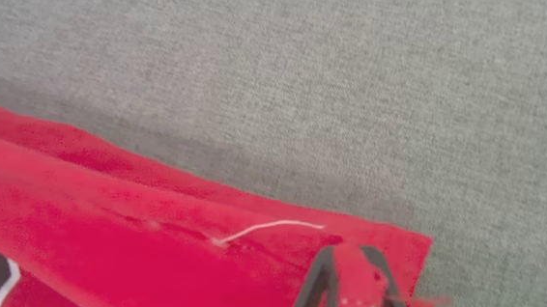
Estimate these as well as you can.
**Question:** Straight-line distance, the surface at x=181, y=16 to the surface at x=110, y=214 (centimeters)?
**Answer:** 9.3

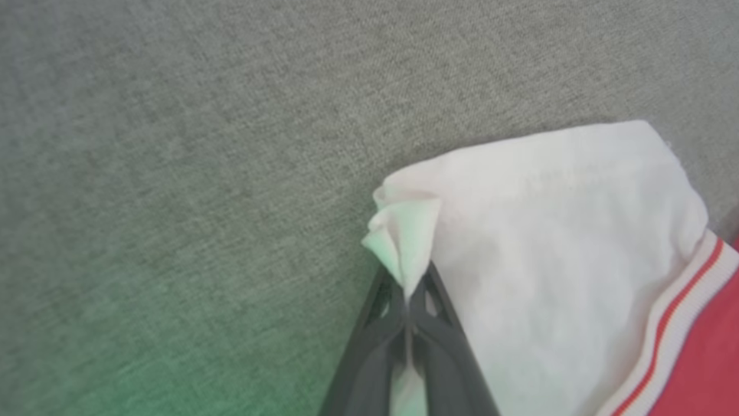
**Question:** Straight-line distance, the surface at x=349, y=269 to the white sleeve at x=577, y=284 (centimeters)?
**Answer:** 7.5

